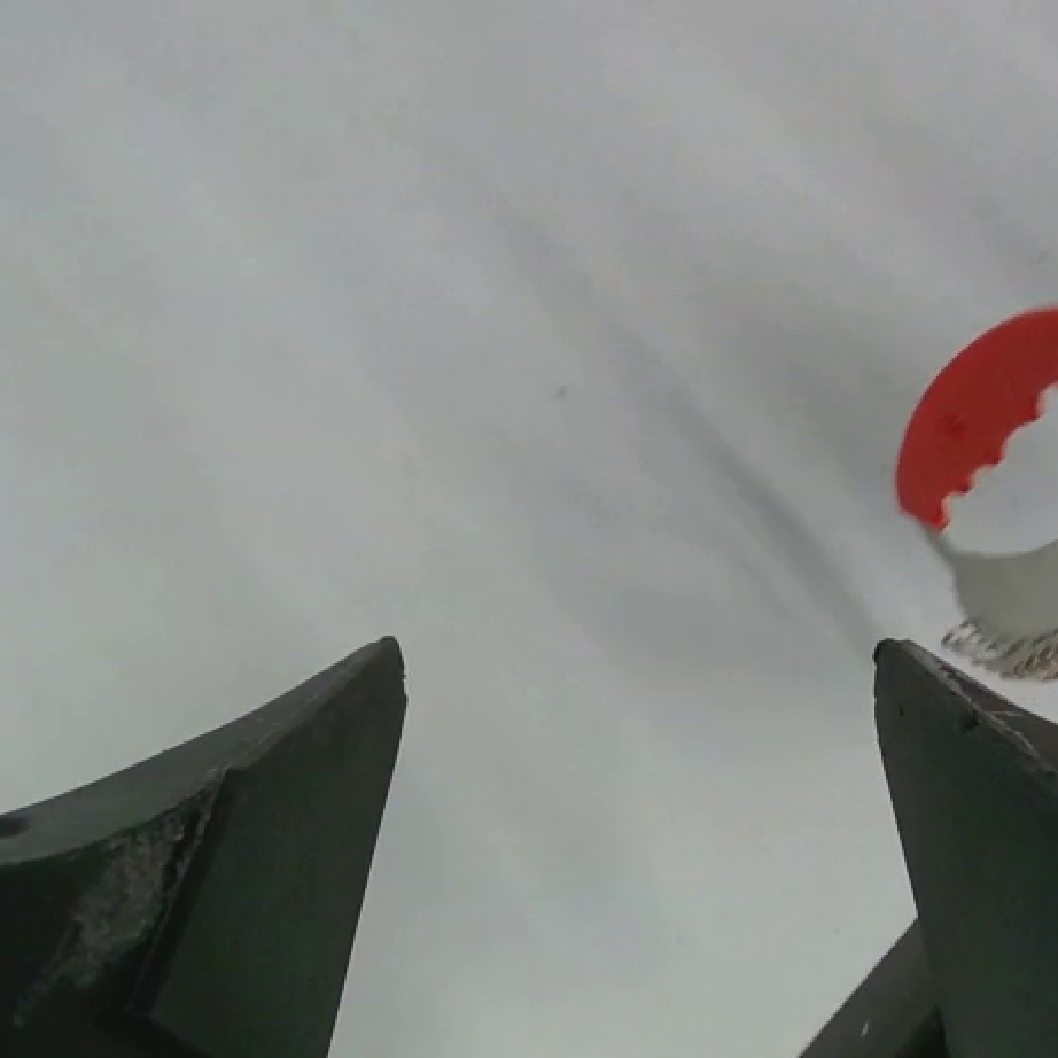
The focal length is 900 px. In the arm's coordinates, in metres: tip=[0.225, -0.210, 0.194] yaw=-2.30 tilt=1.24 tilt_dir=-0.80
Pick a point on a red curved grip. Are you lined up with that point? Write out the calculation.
Red curved grip: at (992, 384)
Where the gripper would land if lowered vertically: (533, 783)
Error right in the picture ≈ 0.100 m
Error up in the picture ≈ 0.086 m
Picture right, in the arm's axes = (cos(yaw), sin(yaw)) = (cos(-2.30), sin(-2.30)) = (-0.666, -0.746)
Picture up, in the arm's axes = (-sin(yaw), cos(yaw)) = (0.746, -0.666)
Move = error right × picture right + error up × picture up = 0.100 × (-0.666, -0.746) + 0.086 × (0.746, -0.666) = (-0.002, -0.132) m
Goal = tip + move = (0.225, -0.210) + (-0.002, -0.132) = (0.223, -0.342) m
Length of the move = √((-0.002)² + (-0.132)²) = 0.132 m
Lined up (within 0.02 m)? 0.132 ≥ 0.02, so no
